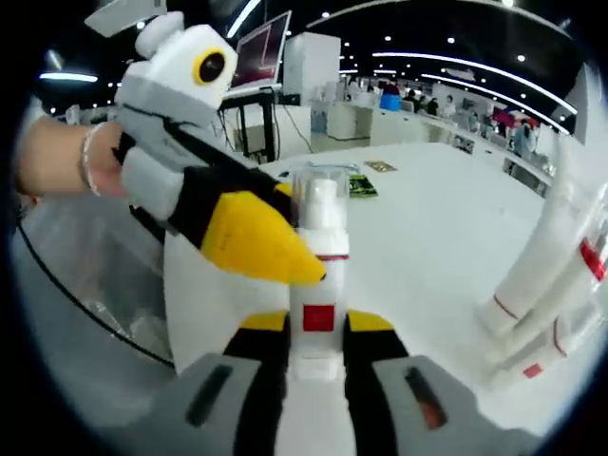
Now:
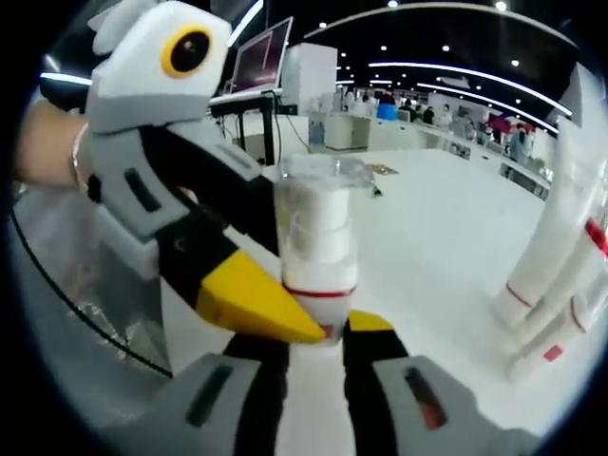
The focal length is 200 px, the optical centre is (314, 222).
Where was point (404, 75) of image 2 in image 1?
[408, 65]
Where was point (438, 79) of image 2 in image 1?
[443, 70]
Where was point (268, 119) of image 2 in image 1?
[268, 113]
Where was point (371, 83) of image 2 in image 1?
[375, 72]
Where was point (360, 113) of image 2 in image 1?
[363, 103]
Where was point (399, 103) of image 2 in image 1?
[403, 93]
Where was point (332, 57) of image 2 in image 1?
[336, 46]
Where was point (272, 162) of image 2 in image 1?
[272, 156]
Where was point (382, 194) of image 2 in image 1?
[378, 193]
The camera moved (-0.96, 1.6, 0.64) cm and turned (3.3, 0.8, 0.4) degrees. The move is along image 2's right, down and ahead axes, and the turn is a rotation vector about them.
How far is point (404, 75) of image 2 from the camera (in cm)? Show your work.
In image 1: (408, 65)
Lens distortion: too large to triangulate
Depth by eye ~ 409.3 cm
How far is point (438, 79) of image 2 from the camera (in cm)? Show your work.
In image 1: (443, 70)
Lens distortion: too large to triangulate
Depth by eye ~ 344.0 cm
